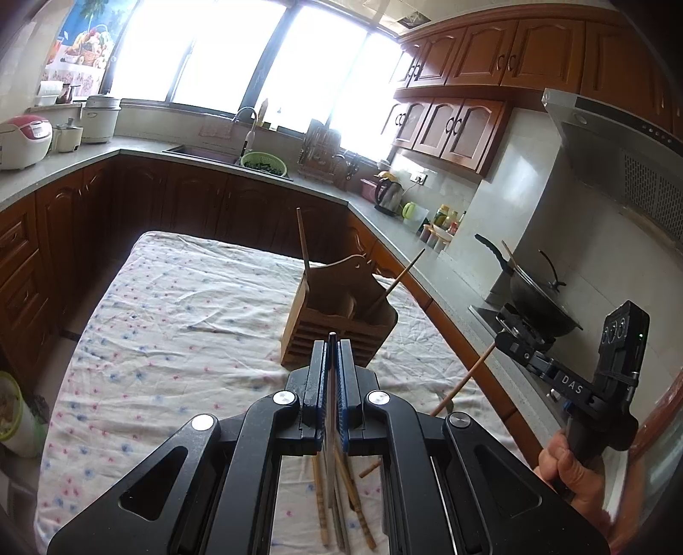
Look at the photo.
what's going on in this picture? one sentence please a black gripper is held over a table with a floral cloth in a kitchen, facing a wooden holder with sticks in it, while a hand on the right holds another black gripper device.
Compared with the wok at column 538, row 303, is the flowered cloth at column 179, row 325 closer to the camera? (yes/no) Yes.
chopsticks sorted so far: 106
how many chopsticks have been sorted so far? 106 chopsticks
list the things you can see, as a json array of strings ["black gripper", "hand holding a black device", "wooden holder", "wooden sticks", "floral tablecloth", "wok", "range hood", "wooden cabinets", "countertop", "sink", "faucet", "green basin", "kettle", "rice cooker", "windows", "trash bin"]
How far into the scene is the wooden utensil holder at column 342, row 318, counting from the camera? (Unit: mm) 365
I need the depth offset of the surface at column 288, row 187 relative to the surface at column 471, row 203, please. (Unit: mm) 331
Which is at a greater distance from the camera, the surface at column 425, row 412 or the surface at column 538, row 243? surface at column 538, row 243
